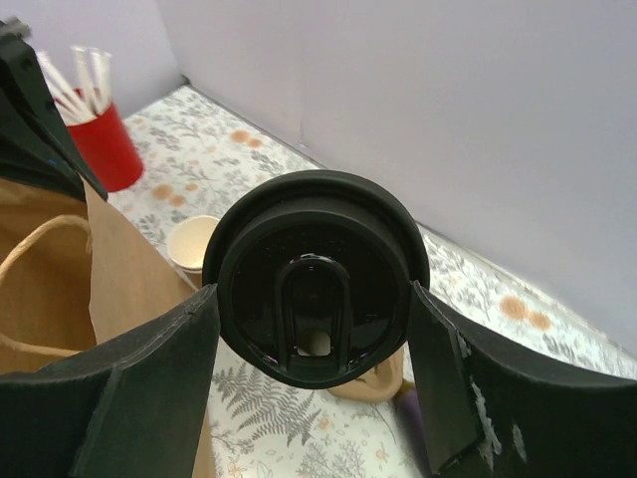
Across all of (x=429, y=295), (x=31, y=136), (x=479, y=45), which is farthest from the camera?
(x=479, y=45)

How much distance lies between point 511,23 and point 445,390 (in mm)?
451

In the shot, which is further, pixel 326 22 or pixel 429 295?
pixel 326 22

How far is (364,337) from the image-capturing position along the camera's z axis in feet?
0.488

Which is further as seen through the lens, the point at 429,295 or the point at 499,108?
the point at 499,108

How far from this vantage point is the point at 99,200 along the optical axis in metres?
0.298

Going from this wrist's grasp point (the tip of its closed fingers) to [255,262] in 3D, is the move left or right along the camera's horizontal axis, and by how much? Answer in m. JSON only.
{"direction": "left", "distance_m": 0.021}

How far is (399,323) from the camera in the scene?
14.3 cm

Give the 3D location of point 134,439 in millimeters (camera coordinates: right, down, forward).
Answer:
(-37, 40, 78)

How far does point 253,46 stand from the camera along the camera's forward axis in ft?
2.349

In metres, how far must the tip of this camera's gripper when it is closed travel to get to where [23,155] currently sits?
0.257

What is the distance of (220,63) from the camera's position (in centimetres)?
81.8

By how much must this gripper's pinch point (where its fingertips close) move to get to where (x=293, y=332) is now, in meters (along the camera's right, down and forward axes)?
(-0.008, 0.015, 0.001)

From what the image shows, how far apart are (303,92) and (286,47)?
3.10 inches

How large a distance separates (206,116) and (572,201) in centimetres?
71.8

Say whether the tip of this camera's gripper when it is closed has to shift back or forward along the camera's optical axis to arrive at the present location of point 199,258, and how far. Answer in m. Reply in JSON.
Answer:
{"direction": "forward", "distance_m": 0.378}

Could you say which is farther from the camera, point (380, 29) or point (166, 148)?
point (166, 148)

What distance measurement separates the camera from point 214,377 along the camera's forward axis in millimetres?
535

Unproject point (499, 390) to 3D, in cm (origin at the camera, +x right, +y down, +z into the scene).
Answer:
(3.4, 2.8, 7.4)

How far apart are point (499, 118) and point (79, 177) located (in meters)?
0.468

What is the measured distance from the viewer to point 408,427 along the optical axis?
462mm

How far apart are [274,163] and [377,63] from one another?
0.969ft

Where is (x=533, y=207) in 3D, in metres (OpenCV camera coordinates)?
(0.296, -0.049, 0.535)

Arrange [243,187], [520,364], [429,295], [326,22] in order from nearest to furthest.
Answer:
[520,364]
[429,295]
[326,22]
[243,187]

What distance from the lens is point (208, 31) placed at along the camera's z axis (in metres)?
0.777

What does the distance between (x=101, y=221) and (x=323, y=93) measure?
480mm

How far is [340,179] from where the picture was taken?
0.446ft
